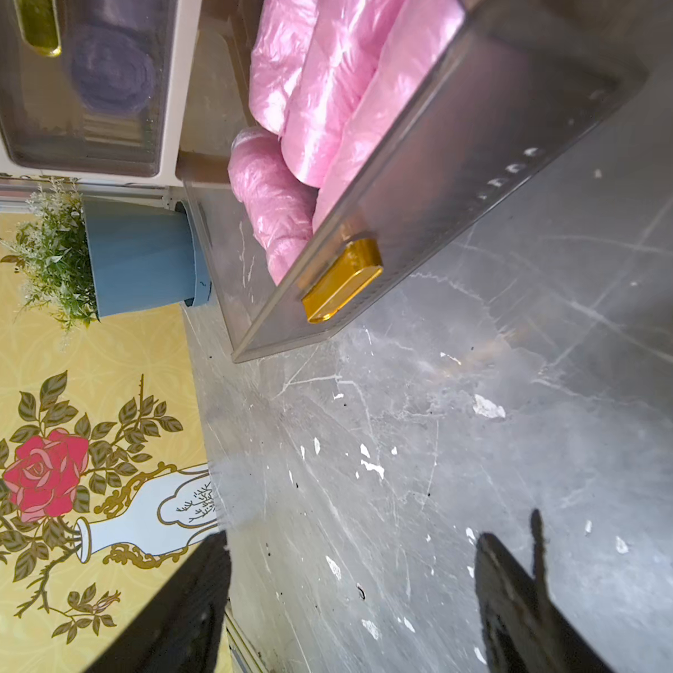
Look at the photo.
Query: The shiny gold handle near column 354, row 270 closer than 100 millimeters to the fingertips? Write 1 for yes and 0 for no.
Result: 1
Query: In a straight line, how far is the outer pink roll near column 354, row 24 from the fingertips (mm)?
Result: 149 millimeters
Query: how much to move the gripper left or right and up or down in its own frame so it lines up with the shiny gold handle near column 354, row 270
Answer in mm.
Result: right: 4 millimeters, up: 49 millimeters
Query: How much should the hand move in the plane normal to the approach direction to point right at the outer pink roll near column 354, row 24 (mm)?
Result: right: 3 millimeters, up: 118 millimeters
